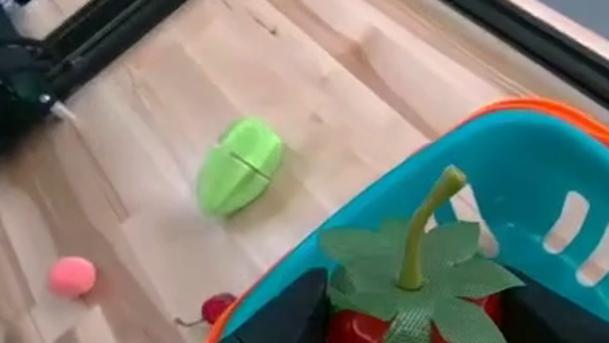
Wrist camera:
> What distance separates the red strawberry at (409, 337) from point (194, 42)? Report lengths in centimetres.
47.6 centimetres
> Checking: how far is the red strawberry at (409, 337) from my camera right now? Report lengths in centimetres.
8.2 centimetres
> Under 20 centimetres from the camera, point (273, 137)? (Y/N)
N
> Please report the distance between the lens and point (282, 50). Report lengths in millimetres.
469 millimetres
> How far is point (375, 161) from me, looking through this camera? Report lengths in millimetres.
380 millimetres
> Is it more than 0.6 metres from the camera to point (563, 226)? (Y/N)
N
